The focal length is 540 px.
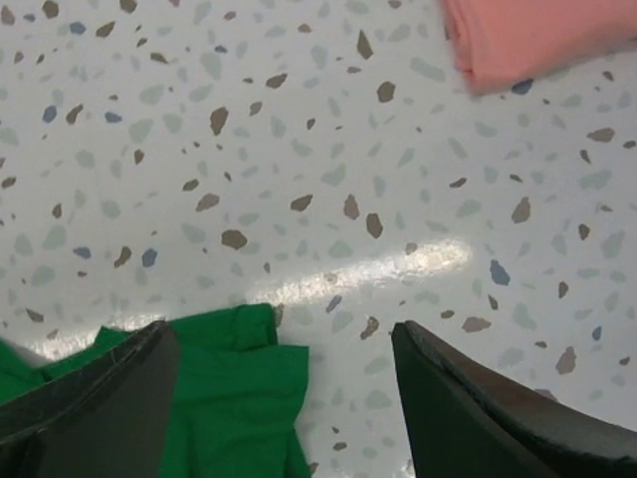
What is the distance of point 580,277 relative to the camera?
421 mm

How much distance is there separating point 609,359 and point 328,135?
0.912 ft

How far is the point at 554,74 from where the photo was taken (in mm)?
451

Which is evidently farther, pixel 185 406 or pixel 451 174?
pixel 451 174

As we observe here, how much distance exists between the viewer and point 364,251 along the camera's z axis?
0.43 meters

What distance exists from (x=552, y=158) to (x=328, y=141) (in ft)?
0.59

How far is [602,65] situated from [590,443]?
1.520 feet

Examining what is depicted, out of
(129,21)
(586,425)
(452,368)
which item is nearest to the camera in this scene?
(586,425)

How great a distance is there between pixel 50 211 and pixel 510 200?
37.6 cm

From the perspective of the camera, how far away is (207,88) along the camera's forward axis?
1.494ft

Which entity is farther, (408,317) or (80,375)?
(408,317)

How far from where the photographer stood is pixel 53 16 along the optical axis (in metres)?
0.47

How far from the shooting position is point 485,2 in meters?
0.43

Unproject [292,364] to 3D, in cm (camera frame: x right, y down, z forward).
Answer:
(-1.9, 9.3, 38.9)

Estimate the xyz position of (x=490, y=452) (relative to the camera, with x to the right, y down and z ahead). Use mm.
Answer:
(26, 32, 80)

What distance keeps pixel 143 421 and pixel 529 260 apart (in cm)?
37.2

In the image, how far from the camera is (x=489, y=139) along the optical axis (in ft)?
1.45

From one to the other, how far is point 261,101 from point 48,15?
0.21 metres

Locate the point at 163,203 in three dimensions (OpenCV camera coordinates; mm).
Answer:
(-128, -30, 438)

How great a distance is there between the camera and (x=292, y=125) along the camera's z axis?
1.469 feet

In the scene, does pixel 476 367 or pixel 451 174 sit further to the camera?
pixel 451 174

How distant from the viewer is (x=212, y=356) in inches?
15.68

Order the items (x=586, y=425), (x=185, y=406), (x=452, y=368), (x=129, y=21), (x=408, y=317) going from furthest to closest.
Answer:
(x=129, y=21)
(x=408, y=317)
(x=185, y=406)
(x=452, y=368)
(x=586, y=425)
